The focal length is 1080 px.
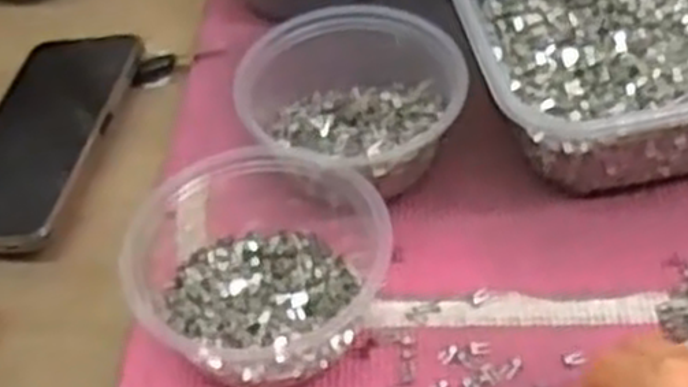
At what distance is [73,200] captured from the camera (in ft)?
1.866

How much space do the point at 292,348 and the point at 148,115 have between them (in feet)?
0.662

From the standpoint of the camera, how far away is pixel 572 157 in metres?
0.522

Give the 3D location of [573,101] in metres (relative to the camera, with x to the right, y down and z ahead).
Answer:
(0.114, -0.045, 0.531)

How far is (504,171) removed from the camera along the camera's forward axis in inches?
22.07

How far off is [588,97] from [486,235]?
85 millimetres

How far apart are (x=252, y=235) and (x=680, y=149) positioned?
0.213 meters

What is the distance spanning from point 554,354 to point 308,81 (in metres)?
0.207

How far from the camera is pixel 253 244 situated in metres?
0.522

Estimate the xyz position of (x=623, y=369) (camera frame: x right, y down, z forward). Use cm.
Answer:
(10.4, 6.5, 39.9)

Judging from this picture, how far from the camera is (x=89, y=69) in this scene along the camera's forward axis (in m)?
0.752

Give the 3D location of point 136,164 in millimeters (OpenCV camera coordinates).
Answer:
(-113, -16, 589)

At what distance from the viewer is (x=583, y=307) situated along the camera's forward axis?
0.506 m

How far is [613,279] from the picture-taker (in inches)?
20.23

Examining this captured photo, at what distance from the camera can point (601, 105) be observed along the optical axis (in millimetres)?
520

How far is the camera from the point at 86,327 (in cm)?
52.4

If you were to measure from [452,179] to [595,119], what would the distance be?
0.280ft

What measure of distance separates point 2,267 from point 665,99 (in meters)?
0.340
